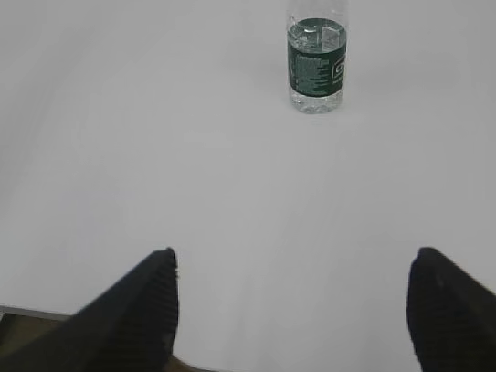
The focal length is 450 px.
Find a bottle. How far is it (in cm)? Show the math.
Position in the image: (317, 5)
Endpoints: (288, 40), (346, 40)
Size in the image = 346 - 288 = 58 px
Real size ≈ 5.5 cm
Distance from the camera = focal length × real size / size in the image = 450 × 5.5 / 58 = 42.7 cm
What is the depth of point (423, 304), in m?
0.106
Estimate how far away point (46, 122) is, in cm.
47.8
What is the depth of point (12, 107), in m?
0.493
